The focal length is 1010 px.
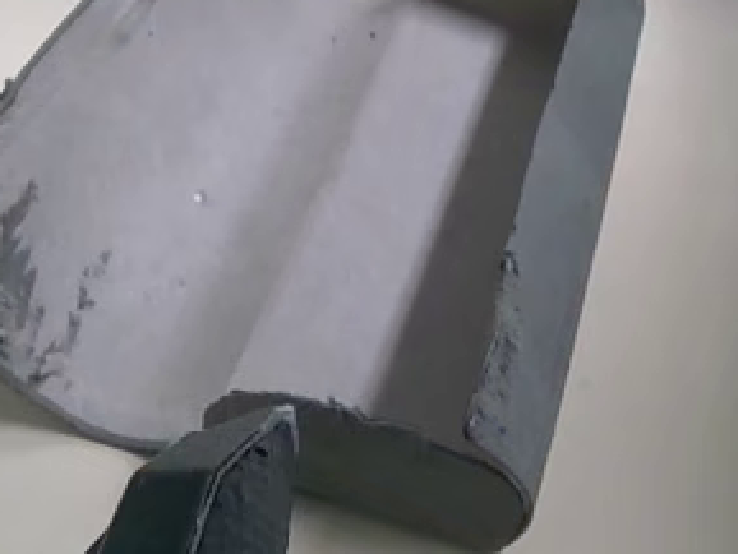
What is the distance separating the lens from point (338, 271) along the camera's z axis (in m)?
0.217

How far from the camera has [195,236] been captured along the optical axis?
0.222 metres

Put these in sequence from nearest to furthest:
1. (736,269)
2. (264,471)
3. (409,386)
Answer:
1. (264,471)
2. (409,386)
3. (736,269)

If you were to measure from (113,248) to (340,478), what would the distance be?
70 millimetres

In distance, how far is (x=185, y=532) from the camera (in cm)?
7.3

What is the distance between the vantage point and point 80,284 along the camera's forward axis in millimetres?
198

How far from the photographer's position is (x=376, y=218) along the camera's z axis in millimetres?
229

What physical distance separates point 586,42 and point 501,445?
0.372ft

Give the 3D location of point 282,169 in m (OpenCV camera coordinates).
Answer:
(-0.020, -0.025, 0.240)

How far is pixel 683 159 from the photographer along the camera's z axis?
10.23 inches

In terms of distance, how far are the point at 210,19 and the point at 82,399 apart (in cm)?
10.1

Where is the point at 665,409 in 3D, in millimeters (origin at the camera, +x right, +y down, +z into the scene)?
(62, 28, 206)

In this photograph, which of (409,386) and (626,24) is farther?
(626,24)

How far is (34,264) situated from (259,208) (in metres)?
0.058

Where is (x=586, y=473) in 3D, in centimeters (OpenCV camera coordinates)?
(4.2, 3.8, 19.3)

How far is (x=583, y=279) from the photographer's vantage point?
0.620 feet

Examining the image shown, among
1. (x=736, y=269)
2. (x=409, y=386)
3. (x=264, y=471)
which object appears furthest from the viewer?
(x=736, y=269)

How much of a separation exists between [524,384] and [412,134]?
0.099 m

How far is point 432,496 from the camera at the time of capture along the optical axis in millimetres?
168

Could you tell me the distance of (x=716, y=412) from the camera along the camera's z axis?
20.6cm

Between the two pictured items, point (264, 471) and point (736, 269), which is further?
point (736, 269)
